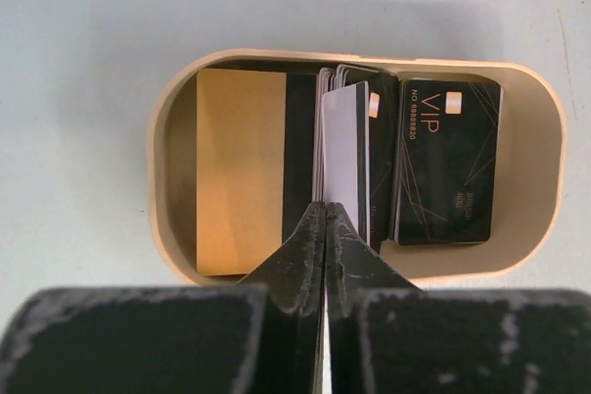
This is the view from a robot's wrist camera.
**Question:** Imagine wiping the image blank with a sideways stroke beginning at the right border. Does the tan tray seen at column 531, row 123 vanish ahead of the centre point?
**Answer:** Yes

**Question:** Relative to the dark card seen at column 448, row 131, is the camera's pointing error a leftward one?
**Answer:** Yes

